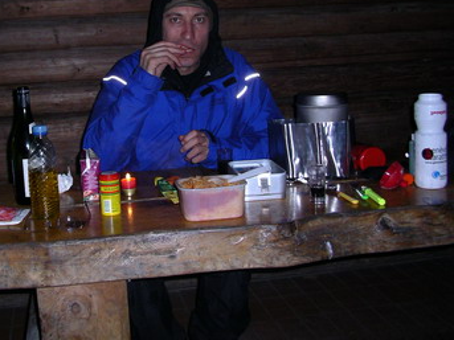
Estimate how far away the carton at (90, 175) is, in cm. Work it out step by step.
Opposite edges: (88, 149), (90, 202)
Actual size ≈ 13.0 cm
Size in the image = √((90 − 88)² + (202 − 149)²) = 53 px
Focal length ≈ 630 px
Distance = focal length × actual size / size in the image = 630 × 13.0 / 53 = 154.5 cm
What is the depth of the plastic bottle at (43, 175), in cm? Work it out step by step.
Opposite edges: (40, 124), (46, 225)
Actual size ≈ 21.6 cm
Size in the image = √((46 − 40)² + (225 − 124)²) = 101 px
Distance = focal length × actual size / size in the image = 630 × 21.6 / 101 = 134.7 cm
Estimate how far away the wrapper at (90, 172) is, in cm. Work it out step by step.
Opposite edges: (88, 149), (91, 202)
Actual size ≈ 13.0 cm
Size in the image = √((91 − 88)² + (202 − 149)²) = 53 px
Distance = focal length × actual size / size in the image = 630 × 13.0 / 53 = 154.5 cm
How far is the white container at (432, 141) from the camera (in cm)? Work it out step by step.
Opposite edges: (430, 93), (430, 189)
Actual size ≈ 22.8 cm
Size in the image = 189 − 93 = 96 px
Distance = focal length × actual size / size in the image = 630 × 22.8 / 96 = 149.6 cm
